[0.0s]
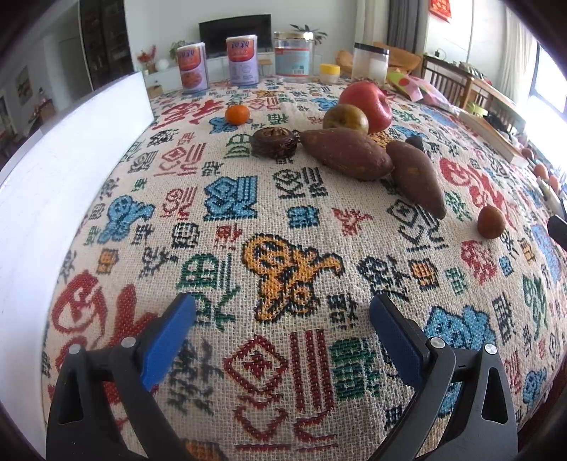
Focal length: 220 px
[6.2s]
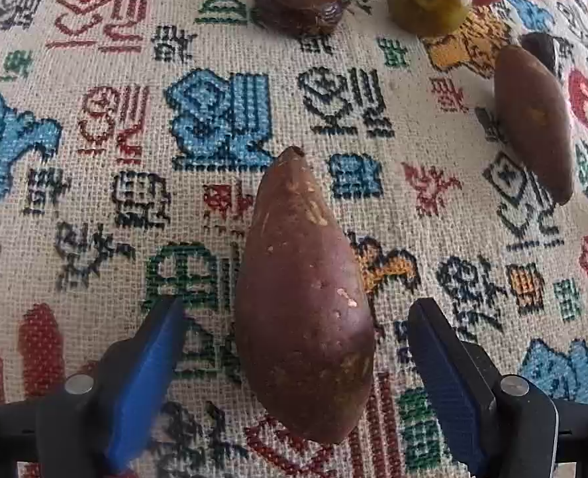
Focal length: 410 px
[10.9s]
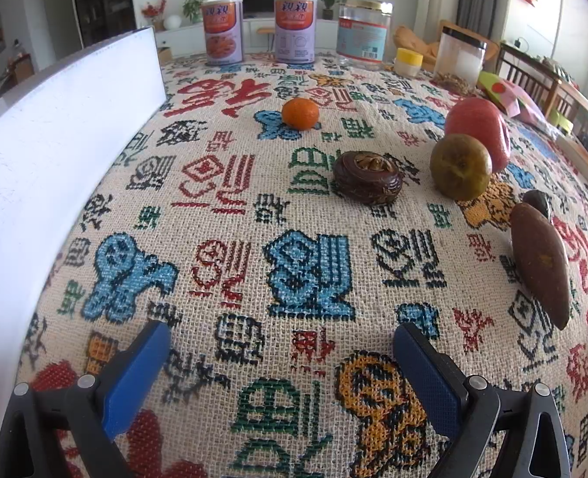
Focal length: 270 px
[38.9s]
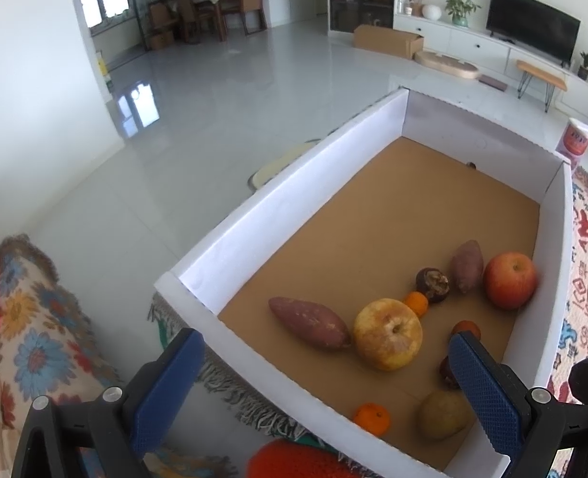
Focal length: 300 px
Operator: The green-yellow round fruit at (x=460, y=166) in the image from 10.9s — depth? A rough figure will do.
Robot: ~15cm.
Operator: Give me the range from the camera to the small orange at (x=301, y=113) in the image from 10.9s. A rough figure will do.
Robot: ~20cm.
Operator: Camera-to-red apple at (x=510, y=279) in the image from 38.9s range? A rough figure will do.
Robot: ~25cm.
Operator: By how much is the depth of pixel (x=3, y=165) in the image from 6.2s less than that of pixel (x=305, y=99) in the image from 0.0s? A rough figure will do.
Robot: 18cm.
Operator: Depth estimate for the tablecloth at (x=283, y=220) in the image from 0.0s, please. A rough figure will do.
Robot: ~15cm.
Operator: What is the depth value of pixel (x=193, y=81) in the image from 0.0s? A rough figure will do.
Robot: ~36cm.
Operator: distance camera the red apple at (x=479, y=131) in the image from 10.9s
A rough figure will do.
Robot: ~16cm.
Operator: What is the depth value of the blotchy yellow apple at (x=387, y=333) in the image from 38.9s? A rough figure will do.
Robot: ~23cm.
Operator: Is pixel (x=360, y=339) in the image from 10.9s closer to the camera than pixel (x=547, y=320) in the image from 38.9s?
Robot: Yes.
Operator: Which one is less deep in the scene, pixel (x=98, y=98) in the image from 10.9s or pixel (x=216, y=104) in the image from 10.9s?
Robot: Pixel (x=98, y=98) in the image from 10.9s.
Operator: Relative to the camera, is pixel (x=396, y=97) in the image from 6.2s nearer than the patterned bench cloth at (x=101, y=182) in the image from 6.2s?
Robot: No.
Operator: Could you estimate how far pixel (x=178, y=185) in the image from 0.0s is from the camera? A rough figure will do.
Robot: ~18cm.
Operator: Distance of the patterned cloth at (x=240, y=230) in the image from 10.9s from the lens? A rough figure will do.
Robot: ~15cm.
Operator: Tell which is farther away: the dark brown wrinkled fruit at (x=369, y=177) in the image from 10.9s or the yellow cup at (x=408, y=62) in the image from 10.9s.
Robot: The yellow cup.
